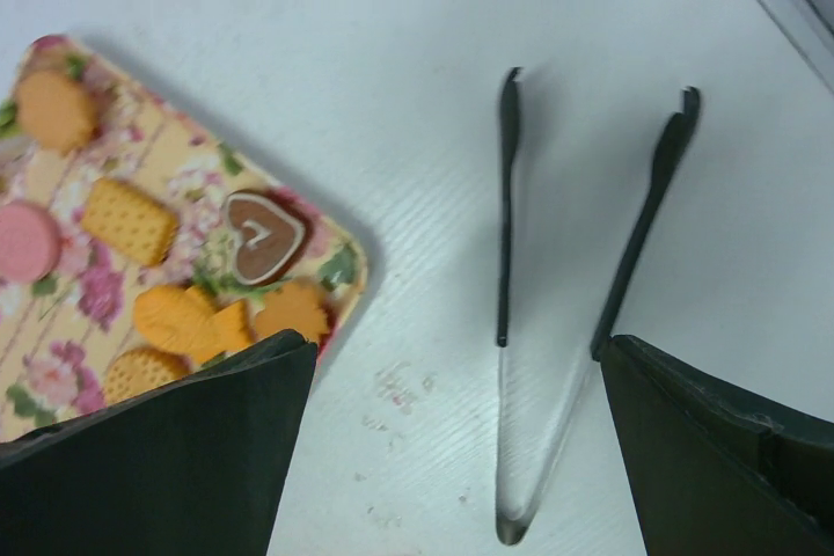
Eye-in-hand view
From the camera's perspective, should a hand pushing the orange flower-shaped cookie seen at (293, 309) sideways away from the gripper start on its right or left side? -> right
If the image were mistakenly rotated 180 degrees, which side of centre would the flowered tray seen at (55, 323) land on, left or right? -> right
